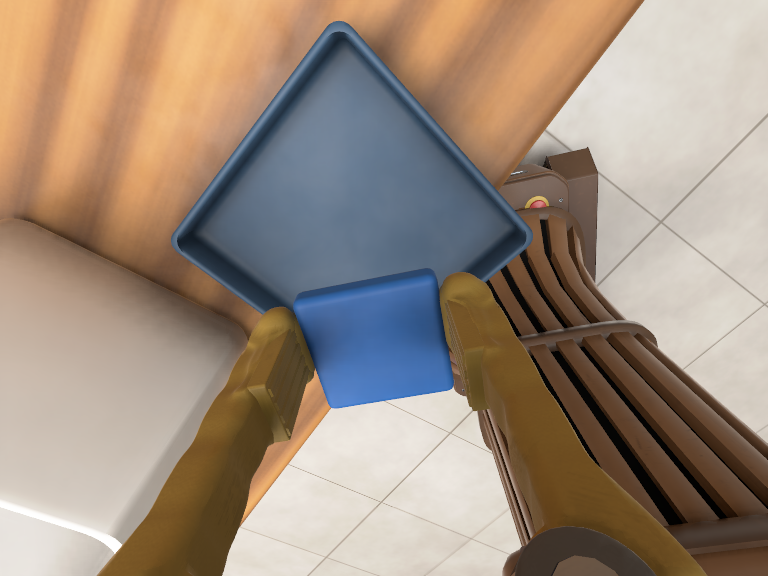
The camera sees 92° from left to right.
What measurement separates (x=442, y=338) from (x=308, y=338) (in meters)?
0.047

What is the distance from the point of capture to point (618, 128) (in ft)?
2.828

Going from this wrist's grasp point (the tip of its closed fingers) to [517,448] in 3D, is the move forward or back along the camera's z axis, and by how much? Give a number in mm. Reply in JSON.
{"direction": "back", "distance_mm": 63}

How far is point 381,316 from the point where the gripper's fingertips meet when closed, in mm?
10

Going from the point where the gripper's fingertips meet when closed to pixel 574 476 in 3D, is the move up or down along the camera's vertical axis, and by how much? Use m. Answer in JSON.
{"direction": "down", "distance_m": 0.017}

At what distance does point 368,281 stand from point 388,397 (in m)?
0.047

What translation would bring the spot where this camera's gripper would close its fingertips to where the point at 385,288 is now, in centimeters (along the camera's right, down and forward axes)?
(0.4, -1.4, -1.3)

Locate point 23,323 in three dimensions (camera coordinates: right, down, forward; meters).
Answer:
(-0.164, 0.016, 0.169)

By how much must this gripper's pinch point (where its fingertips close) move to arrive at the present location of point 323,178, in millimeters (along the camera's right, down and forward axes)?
(-30, -76, 73)

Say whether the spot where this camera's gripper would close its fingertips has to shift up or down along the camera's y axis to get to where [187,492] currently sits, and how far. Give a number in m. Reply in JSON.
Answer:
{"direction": "down", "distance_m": 0.027}

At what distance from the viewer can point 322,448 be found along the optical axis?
1.332 m

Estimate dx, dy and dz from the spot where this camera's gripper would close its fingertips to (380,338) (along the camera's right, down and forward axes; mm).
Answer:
(2, 3, -5)

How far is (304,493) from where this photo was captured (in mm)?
1443

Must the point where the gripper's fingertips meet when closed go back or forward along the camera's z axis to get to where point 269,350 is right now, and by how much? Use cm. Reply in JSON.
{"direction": "back", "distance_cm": 2.0}

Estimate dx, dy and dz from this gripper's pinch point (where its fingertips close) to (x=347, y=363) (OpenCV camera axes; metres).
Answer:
(-0.010, 0.013, 0.000)

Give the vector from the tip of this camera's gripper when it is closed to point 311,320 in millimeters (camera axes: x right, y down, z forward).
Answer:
(-21, -3, -8)

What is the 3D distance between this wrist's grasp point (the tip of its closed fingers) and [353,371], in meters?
0.018

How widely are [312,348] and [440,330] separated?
0.046 metres

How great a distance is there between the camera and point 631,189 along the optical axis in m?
0.924

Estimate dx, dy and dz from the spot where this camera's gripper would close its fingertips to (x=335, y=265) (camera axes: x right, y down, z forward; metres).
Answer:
(-0.027, -0.028, 0.097)
